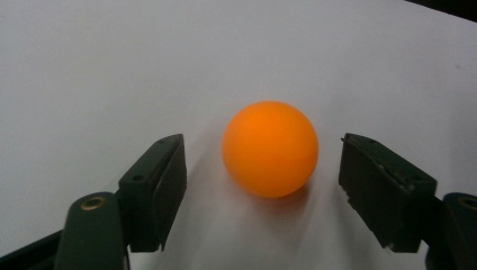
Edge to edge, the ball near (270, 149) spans 3.7 centimeters.
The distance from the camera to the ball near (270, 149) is 8.7 centimeters.
